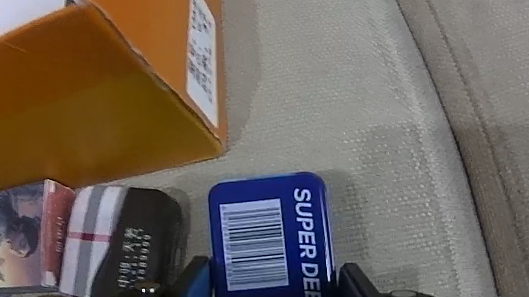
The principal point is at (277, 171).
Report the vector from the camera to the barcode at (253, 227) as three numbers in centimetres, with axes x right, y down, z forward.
(-0.5, 1.9, 12.8)
